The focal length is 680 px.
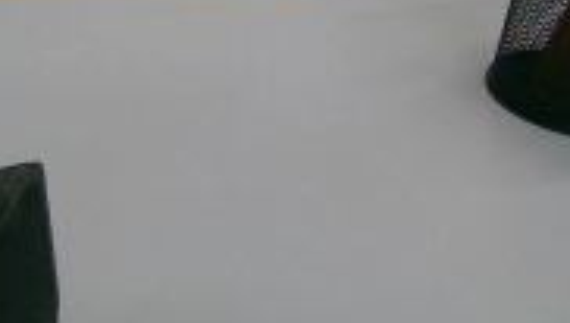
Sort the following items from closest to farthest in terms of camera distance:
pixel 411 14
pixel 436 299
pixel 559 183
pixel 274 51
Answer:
pixel 436 299 → pixel 559 183 → pixel 274 51 → pixel 411 14

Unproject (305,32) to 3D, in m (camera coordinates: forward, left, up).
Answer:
(0.392, -0.012, 0.074)

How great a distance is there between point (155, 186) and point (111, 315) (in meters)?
0.066

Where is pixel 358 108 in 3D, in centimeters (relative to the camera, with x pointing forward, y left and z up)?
(32.6, -3.5, 2.6)

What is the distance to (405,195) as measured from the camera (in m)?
0.273

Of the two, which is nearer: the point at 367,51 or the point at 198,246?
the point at 198,246

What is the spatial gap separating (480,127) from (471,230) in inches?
3.19

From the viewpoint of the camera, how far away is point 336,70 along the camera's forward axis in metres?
0.356

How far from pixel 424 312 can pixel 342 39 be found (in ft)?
0.672

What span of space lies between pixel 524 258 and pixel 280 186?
96mm

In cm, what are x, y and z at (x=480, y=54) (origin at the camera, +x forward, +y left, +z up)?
(39.0, -11.3, 6.2)

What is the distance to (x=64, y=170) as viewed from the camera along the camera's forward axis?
0.265 metres

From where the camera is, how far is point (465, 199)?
274 millimetres

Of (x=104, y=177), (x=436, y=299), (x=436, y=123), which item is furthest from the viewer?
(x=436, y=123)

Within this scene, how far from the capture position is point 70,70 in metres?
0.329

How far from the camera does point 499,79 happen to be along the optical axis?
34.2 cm

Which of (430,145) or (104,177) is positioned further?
(430,145)

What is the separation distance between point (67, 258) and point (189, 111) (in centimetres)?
10.4

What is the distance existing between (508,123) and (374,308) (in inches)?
5.83

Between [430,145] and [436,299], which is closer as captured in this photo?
[436,299]

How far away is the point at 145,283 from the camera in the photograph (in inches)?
8.69

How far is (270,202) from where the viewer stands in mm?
261

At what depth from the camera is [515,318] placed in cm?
22.4
